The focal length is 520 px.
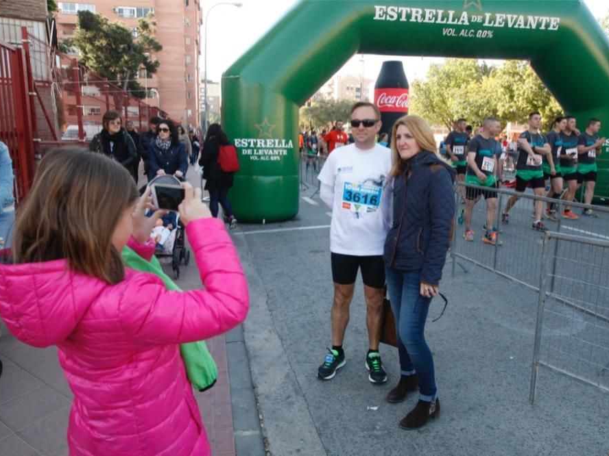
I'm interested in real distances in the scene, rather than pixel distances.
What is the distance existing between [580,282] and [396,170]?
1.60 m

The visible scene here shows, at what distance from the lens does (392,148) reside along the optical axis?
3.16m

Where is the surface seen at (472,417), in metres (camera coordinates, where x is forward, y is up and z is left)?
(3.11, -1.15, -1.02)

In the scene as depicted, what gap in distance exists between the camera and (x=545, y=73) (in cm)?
1032

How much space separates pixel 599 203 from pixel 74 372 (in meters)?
12.3

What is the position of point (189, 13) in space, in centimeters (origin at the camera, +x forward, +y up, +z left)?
(7241, 3013, 1609)

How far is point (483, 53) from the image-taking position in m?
9.60

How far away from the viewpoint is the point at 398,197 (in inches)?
121

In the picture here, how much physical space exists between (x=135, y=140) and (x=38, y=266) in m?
7.63

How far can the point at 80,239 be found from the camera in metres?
1.29

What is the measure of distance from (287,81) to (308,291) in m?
4.11

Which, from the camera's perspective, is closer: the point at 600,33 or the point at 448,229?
the point at 448,229

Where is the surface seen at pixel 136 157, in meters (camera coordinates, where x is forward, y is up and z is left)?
(7.31, 0.99, 2.38)

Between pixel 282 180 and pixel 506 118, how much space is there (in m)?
29.6

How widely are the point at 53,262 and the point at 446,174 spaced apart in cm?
219

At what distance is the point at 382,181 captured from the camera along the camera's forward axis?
337 centimetres

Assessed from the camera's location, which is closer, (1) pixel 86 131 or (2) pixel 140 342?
(2) pixel 140 342

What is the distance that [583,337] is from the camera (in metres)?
4.22

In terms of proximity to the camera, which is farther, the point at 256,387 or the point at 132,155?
the point at 132,155

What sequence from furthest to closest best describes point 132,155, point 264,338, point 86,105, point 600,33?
point 86,105 > point 600,33 > point 132,155 > point 264,338

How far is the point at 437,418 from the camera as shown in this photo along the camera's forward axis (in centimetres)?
309

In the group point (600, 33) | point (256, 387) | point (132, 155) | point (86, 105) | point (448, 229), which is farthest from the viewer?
point (86, 105)

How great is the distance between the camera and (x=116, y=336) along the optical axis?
1.37 metres
